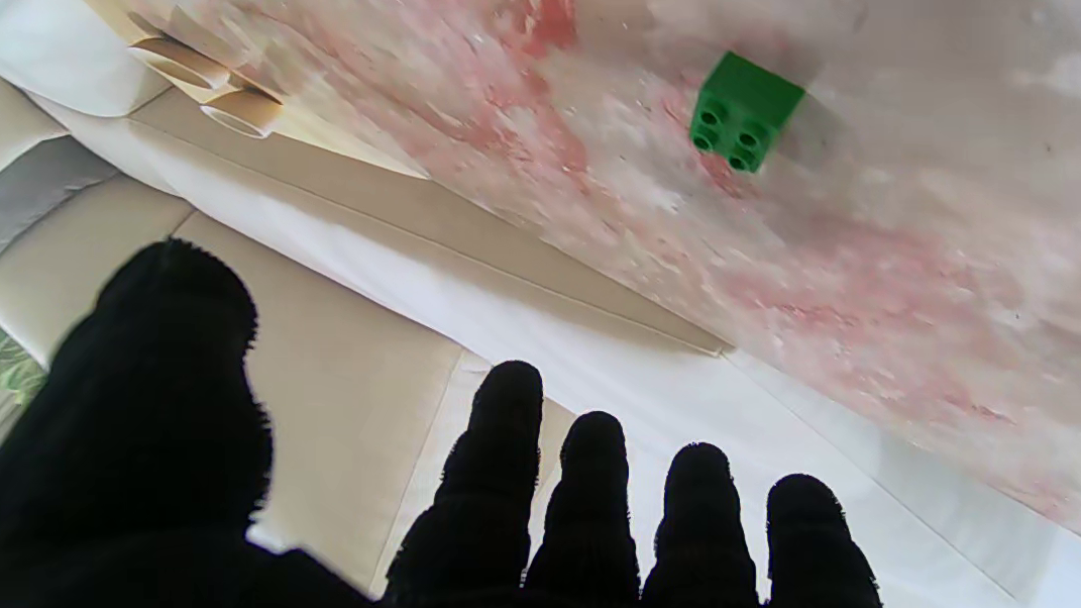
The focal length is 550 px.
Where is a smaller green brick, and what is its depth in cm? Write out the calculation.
Pixel: (750, 99)
Edge pixels: (700, 91), (778, 134)
Span in the image = √((778 − 700)² + (134 − 91)²) = 89 px
Real span ≈ 3.1 cm
Depth = focal length × real span / span in the image = 550 × 3.1 / 89 = 19.2 cm
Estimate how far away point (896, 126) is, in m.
0.185
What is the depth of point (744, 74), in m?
0.197
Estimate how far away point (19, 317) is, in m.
0.551
